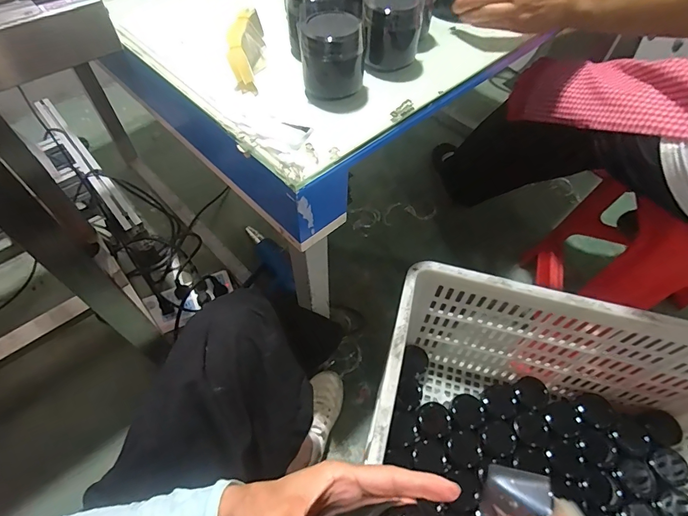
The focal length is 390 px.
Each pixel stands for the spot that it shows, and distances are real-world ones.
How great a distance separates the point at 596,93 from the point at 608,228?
1.306 ft

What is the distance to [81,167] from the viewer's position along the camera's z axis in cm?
95.4

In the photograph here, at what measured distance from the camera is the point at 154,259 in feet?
3.23

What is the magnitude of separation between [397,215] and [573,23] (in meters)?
0.67

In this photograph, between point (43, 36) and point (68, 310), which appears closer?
point (43, 36)

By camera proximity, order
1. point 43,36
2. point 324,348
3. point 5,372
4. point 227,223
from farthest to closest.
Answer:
point 227,223, point 5,372, point 324,348, point 43,36

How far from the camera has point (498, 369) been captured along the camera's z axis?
825 millimetres

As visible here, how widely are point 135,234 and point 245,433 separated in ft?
2.09

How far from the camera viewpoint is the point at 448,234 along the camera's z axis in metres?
1.35

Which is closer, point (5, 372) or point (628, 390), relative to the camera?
point (628, 390)

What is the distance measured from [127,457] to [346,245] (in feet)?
2.36

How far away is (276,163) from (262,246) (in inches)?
24.54

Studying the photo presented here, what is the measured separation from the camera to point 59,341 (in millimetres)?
879

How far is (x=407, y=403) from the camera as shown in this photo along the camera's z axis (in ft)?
2.54

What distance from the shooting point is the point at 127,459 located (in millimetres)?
395

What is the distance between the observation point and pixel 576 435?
29.72 inches

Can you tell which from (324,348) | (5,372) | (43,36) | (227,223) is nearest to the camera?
(43,36)

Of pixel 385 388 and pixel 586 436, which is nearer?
pixel 385 388

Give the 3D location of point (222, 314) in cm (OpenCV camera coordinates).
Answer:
(-14.6, 6.7, 46.5)

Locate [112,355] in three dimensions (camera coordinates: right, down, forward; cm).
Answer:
(-52.0, 21.9, 86.6)

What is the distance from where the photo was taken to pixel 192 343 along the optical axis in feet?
1.46

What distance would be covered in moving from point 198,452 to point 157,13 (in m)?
0.62

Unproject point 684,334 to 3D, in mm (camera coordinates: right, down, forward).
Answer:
(496, 111, 574)
